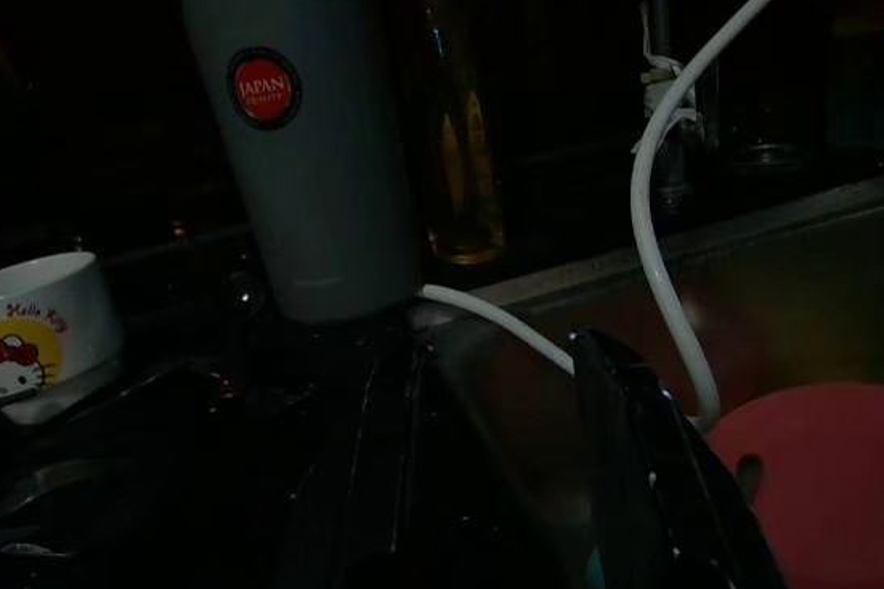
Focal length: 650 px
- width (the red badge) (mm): 44
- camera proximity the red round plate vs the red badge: red badge
